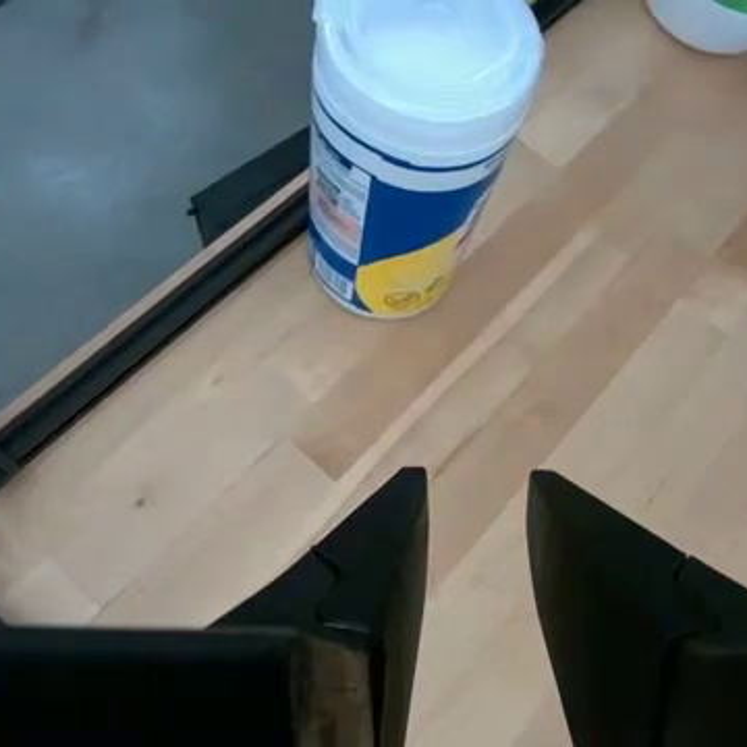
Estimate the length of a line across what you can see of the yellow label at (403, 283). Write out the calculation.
True size ≈ 6.4 cm
Opposite edges: (362, 299), (453, 266)
Size in the image = √((453 - 362)² + (299 - 266)²) = 97 px
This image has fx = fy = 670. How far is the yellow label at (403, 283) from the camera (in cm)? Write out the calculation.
Distance from the camera = focal length × true size / size in the image = 670 × 6.4 / 97 = 44.2 cm
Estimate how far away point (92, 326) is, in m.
1.338
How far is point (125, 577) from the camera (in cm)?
40.1
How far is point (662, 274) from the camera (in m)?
0.536
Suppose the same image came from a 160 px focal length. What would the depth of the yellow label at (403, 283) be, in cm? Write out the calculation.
Distance from the camera = focal length × true size / size in the image = 160 × 6.4 / 97 = 10.6 cm
